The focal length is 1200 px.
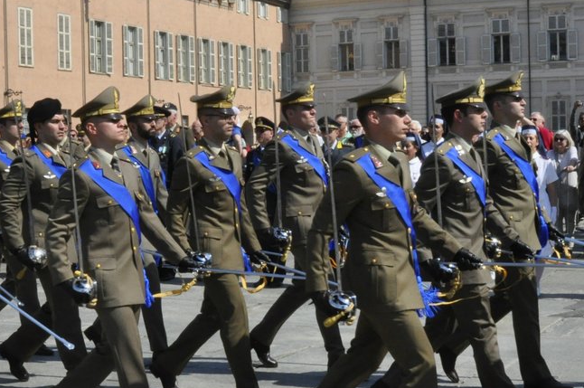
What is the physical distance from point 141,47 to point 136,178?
42455 millimetres

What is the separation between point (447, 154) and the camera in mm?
7488

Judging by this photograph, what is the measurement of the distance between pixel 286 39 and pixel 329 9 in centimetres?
278

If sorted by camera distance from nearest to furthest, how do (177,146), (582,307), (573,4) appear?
(582,307)
(177,146)
(573,4)

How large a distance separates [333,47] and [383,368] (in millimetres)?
54523

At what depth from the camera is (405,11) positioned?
61433 millimetres

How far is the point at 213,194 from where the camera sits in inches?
327

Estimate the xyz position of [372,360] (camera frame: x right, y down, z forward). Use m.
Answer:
(0.42, 0.86, 6.16)

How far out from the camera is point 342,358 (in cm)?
627

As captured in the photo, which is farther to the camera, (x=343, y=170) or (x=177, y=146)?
(x=177, y=146)

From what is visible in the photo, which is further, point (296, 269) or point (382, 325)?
point (296, 269)

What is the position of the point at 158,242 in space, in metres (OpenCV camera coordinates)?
(-0.77, 0.28, 6.95)

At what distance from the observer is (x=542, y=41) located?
193 ft

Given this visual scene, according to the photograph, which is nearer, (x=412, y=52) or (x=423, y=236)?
(x=423, y=236)

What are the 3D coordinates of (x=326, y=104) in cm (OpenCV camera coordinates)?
(182, -467, 6283)

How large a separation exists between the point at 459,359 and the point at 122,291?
137 inches

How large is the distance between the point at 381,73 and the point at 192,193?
53.8m

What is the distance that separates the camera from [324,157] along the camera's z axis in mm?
9186

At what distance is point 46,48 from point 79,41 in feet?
6.59

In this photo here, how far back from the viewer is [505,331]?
1049 centimetres

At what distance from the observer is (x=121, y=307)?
6.69m

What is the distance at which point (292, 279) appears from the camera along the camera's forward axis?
28.6ft

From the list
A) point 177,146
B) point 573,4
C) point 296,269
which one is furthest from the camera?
point 573,4
